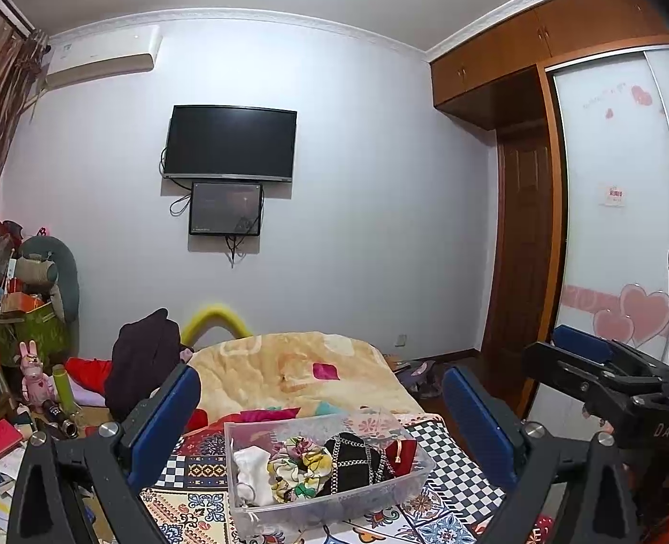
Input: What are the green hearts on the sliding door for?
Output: The hearts are pink, not green; they look decorative.
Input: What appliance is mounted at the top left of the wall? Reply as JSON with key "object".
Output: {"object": "air conditioner"}
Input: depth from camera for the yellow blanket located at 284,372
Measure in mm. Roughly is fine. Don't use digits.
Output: Eight hundred eighty-eight millimetres
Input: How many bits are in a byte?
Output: Eight
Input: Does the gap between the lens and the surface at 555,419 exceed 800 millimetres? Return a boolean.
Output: True
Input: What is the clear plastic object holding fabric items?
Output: A storage box
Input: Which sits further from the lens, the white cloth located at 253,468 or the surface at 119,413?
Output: The surface at 119,413
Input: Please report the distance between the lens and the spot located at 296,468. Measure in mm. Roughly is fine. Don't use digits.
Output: Two hundred ninety-four millimetres
